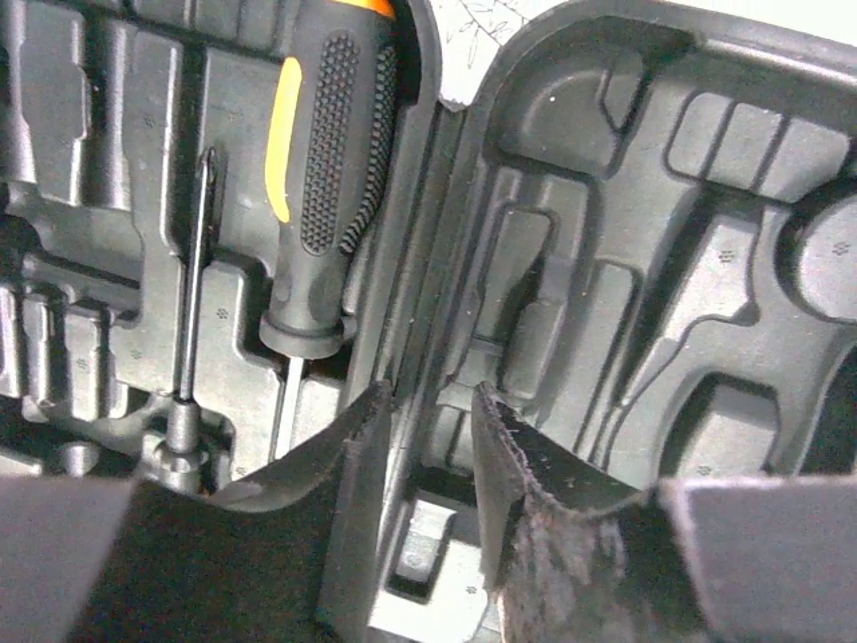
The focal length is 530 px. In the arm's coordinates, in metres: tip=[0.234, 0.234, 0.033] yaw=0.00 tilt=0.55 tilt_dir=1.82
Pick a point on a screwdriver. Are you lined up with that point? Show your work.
Screwdriver: at (335, 101)
Going straight down, the gripper lands at: (430, 393)
Error right in the image ≈ -0.021 m
Error up in the image ≈ 0.076 m
Image right, in the arm's axes = (cos(yaw), sin(yaw)) = (cos(0.00), sin(0.00)) = (1.000, 0.000)
Image up, in the arm's axes = (-sin(yaw), cos(yaw)) = (0.000, 1.000)
Move = error right × image right + error up × image up = -0.021 × (1.000, 0.000) + 0.076 × (0.000, 1.000) = (-0.021, 0.076) m
New position = tip + move = (0.234, 0.234) + (-0.021, 0.076) = (0.213, 0.310) m
Length of the move = √((-0.021)² + 0.076²) = 0.079 m
Lined up (within 0.02 m)? 0.079 ≥ 0.02, so no
